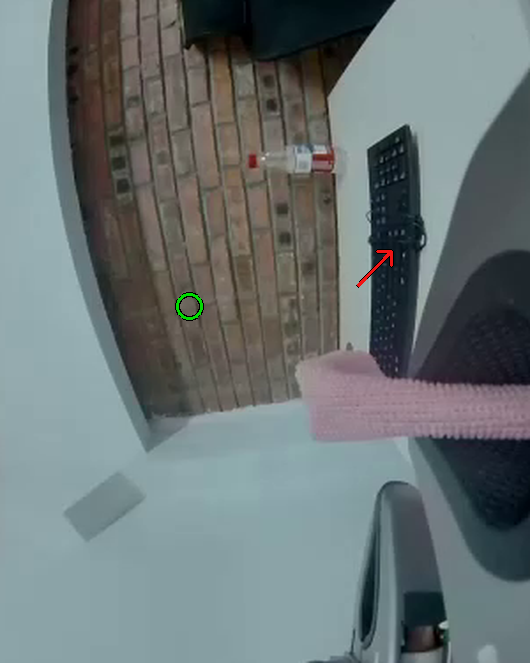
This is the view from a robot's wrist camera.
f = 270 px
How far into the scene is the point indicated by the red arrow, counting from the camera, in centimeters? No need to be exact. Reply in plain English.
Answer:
The distance between the lens and the point indicated by the red arrow is 42 cm.
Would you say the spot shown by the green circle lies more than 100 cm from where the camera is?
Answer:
no
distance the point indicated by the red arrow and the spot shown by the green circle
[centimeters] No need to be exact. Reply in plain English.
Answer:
The spot shown by the green circle lies at a distance from the point indicated by the red arrow of about 56 cm.
